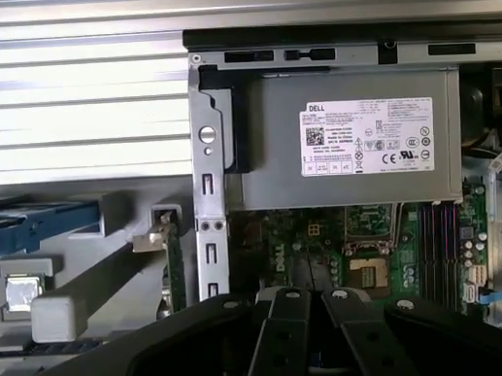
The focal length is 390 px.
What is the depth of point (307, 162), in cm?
22.3
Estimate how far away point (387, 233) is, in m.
0.363
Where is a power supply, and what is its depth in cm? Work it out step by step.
Position in the image: (349, 139)
Edge pixels: (250, 141), (460, 131)
Apparent span = √((460 - 250)² + (141 - 131)²) = 210 px
True span ≈ 12.3 cm
Depth = focal length × true span / apparent span = 390 × 12.3 / 210 = 22.8 cm
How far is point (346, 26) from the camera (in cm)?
21.1
